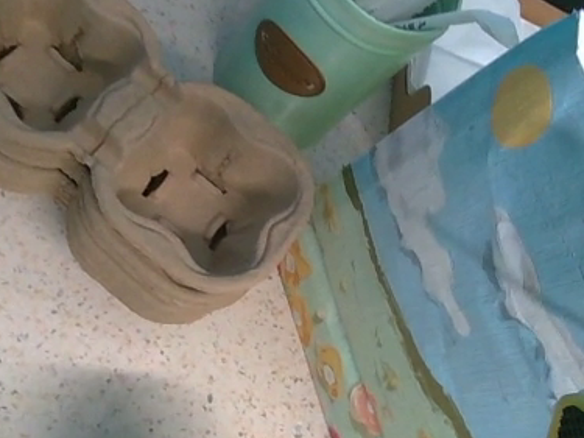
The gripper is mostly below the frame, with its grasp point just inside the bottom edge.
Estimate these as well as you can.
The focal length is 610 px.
<question>The gripper needs to line up with the stacked cardboard cup trays seen at (114, 137); what side-to-side move does that take, in centimetres? Say it as you would aloud.</question>
<answer>left by seven centimetres</answer>
<question>The stacked cardboard cup trays seen at (114, 137): still ahead of the fingertips after they advance 8.8 centimetres in the direction they face? (Y/N)</question>
<answer>Y</answer>
